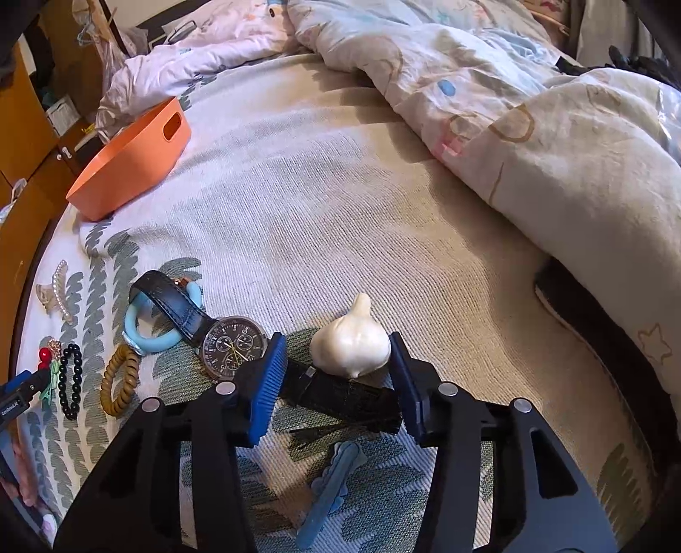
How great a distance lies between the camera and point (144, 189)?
0.244 metres

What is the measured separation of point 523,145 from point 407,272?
0.111m

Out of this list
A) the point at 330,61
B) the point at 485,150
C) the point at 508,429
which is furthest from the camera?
the point at 330,61

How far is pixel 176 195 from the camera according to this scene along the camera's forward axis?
227mm

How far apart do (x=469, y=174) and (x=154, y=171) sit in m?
0.313

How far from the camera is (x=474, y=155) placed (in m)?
0.150

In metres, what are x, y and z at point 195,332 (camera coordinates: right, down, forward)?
(-0.079, 0.034, 0.132)

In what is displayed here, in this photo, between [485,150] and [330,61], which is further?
[330,61]

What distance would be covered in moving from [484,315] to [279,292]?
0.121 m

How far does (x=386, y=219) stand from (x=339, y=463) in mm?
146

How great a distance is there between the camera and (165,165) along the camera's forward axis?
241 mm

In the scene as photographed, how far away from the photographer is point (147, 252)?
0.186 m

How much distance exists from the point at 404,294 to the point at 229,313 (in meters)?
0.101

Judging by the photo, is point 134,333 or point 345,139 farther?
point 345,139

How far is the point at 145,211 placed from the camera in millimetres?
222

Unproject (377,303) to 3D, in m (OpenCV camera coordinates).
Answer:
(0.022, 0.016, 0.140)

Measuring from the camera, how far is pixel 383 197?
0.180m

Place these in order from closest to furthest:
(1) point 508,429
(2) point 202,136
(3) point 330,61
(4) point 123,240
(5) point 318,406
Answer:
(1) point 508,429, (5) point 318,406, (4) point 123,240, (2) point 202,136, (3) point 330,61

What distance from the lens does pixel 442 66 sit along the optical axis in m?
0.190

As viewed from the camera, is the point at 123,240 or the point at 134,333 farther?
the point at 123,240

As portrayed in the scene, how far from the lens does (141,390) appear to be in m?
0.116

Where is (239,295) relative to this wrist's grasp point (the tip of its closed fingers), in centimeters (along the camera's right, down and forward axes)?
(-6.0, -2.3, 2.4)

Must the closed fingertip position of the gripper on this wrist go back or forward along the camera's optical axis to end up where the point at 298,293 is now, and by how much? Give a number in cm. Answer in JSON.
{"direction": "forward", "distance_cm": 2.2}

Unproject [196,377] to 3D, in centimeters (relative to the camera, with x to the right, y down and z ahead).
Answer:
(-7.5, 5.6, 11.9)

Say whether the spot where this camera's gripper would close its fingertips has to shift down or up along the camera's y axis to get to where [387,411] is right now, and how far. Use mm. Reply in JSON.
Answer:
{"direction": "down", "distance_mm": 23}

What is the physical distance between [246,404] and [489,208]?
0.190 m

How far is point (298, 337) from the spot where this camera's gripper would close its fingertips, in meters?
0.021
